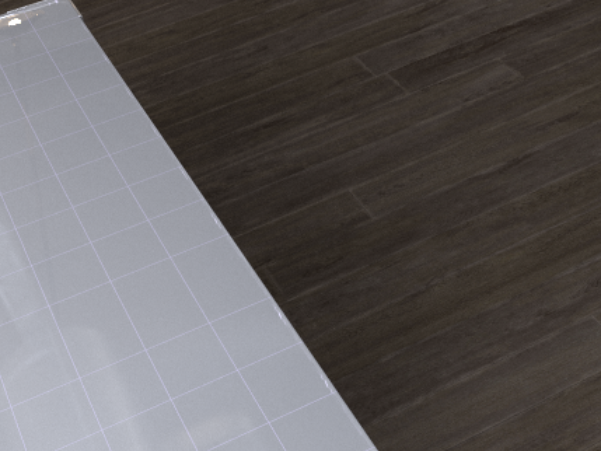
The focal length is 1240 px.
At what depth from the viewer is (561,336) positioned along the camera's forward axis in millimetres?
2047

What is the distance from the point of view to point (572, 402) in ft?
6.36

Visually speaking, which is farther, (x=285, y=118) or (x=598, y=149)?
(x=285, y=118)

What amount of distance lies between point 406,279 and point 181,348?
3.95 feet

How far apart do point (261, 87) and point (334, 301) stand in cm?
74

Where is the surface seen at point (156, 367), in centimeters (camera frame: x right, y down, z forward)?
(-12, 11, 103)

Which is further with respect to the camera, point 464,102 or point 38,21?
point 464,102

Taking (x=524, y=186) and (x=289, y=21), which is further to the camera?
(x=289, y=21)

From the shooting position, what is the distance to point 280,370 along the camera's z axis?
1.01m

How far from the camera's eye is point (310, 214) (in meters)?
2.40

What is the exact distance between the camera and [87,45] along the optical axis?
1.48m

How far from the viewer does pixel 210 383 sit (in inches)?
39.8

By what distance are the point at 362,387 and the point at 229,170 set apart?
681 mm

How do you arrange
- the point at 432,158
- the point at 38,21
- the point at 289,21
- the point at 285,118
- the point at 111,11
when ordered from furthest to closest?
1. the point at 111,11
2. the point at 289,21
3. the point at 285,118
4. the point at 432,158
5. the point at 38,21

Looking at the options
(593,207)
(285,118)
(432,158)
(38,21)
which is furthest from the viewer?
(285,118)

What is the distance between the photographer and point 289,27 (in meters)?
2.98

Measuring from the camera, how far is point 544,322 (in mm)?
2076

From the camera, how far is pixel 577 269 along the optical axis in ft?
7.09

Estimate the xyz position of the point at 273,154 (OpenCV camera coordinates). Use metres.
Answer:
(-0.05, -0.15, 2.57)

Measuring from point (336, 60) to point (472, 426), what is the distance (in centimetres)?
113

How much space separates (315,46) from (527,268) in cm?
93

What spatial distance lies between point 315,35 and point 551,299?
41.9 inches

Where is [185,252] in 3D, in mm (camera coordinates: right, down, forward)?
(-103, 23, 1142)
